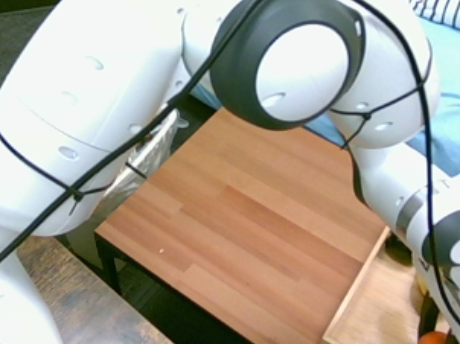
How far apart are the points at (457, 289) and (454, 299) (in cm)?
1.3
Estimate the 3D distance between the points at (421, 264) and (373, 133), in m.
0.44
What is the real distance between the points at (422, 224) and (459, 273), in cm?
12.7
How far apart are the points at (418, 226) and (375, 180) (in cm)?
8.1
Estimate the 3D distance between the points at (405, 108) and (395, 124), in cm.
1.8
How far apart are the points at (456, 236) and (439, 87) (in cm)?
21.6
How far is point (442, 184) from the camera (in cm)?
69.3
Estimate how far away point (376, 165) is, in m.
0.74
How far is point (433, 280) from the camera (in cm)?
85.5
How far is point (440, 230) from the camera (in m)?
0.66
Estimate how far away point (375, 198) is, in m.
0.74
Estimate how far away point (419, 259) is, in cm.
90.0
